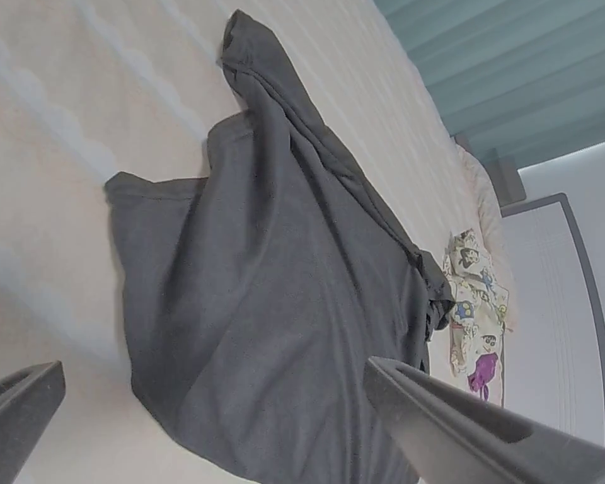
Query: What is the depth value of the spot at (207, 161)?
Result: 21.3 centimetres
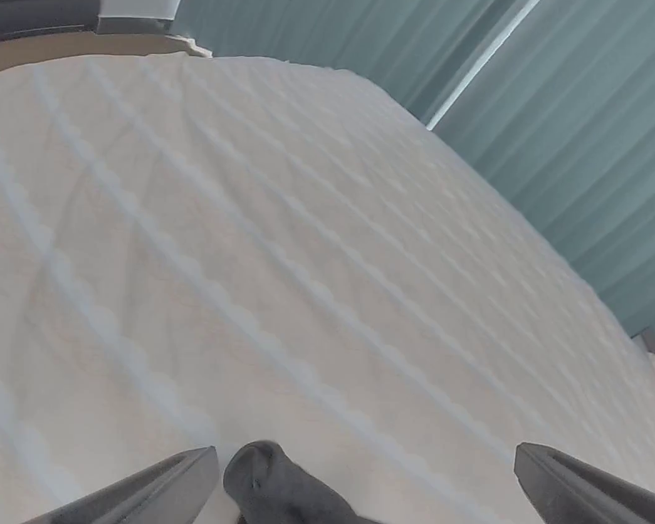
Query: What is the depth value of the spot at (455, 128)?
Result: 121.4 centimetres
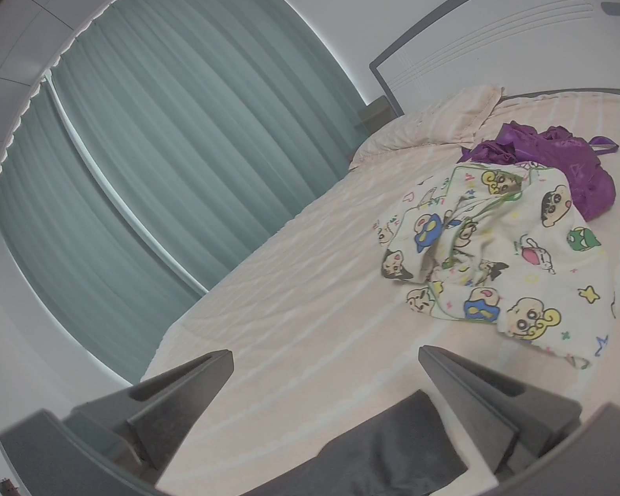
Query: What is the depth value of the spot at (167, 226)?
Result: 123.5 centimetres
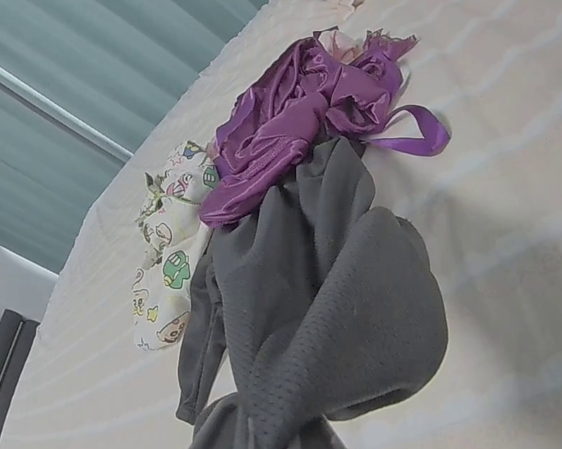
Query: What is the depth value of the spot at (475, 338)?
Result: 19.3 centimetres
